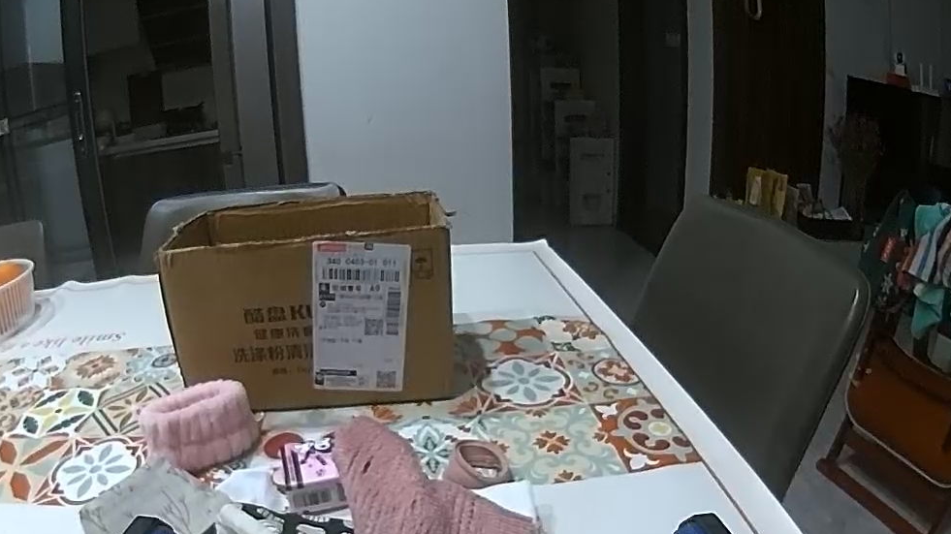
Q1. So how far away from us is the brown cardboard box at [239, 292] in this picture?
[A] 4268 millimetres
[B] 944 millimetres
[C] 444 millimetres
[D] 2007 millimetres
A1. C

Q2. Is the width of the brown cardboard box at [239, 292] above 140 millimetres?
[A] No
[B] Yes
A2. B

